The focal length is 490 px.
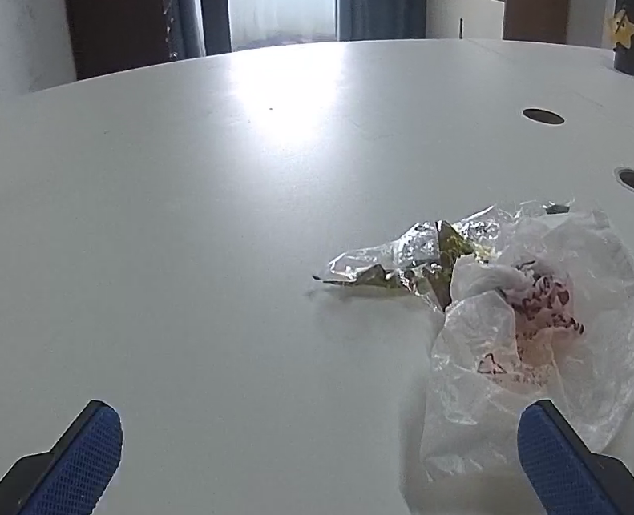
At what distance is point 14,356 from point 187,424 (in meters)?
0.140

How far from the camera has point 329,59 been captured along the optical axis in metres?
0.821

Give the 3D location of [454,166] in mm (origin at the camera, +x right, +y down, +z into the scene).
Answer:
(133, -89, 463)

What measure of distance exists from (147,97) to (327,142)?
355 mm

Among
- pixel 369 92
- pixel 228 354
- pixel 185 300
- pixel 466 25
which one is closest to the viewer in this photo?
pixel 228 354

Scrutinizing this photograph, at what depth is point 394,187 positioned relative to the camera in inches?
16.99

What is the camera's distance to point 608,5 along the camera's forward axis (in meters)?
1.779

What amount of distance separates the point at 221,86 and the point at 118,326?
0.515 metres

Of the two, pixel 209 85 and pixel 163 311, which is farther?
pixel 209 85

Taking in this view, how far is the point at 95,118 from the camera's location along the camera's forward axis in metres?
0.640

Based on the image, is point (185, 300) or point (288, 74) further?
point (288, 74)

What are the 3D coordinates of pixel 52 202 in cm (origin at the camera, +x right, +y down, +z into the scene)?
(-26.5, -5.7, 44.3)

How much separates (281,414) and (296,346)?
0.049 metres

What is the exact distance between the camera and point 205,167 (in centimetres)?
47.8

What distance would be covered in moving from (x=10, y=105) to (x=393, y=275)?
856mm

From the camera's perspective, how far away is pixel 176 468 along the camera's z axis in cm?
21.8

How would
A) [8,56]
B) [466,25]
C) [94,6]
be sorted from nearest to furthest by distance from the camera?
1. [8,56]
2. [94,6]
3. [466,25]

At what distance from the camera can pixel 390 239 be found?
366 millimetres

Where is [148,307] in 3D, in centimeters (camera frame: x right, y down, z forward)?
(-11.2, 3.3, 31.5)

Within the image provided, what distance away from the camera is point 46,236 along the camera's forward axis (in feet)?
1.289

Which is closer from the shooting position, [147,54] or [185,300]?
[185,300]

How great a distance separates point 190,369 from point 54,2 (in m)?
2.056

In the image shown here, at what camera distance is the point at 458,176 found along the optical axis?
446 mm
